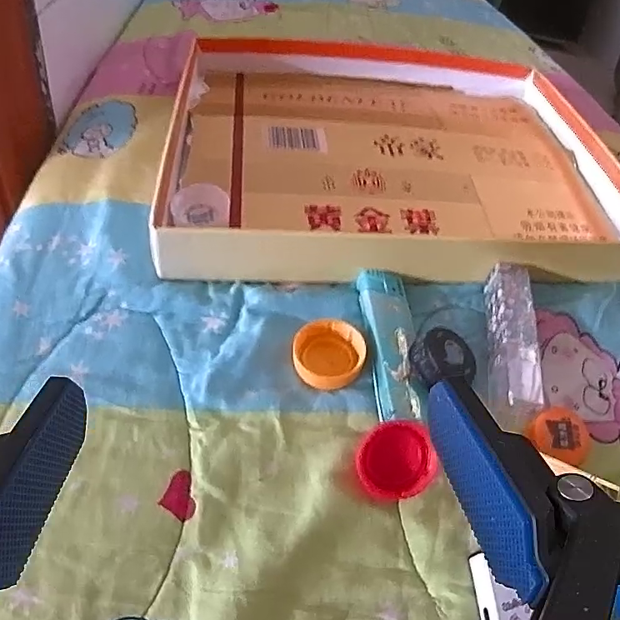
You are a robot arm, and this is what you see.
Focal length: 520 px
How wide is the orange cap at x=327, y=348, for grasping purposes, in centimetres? 3.2 centimetres
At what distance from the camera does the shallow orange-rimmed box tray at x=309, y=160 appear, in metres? 0.312 metres
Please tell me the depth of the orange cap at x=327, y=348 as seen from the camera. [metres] 0.216 metres
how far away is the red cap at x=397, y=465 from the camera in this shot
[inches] 6.9 inches
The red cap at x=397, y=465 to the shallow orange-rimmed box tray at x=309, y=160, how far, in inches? 7.6 inches
